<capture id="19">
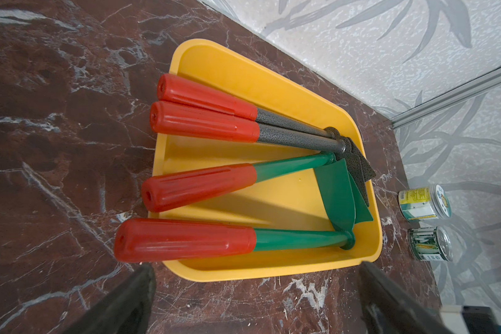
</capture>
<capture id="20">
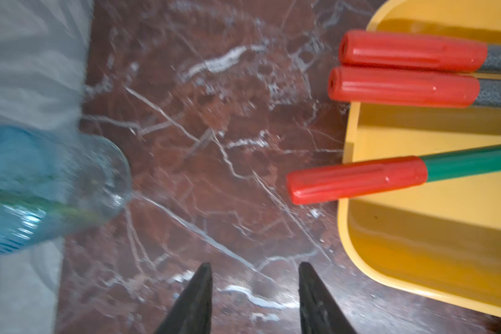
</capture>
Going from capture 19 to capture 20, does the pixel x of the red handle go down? no
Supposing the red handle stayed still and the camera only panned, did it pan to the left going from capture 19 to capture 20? yes
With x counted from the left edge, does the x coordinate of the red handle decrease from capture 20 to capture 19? yes
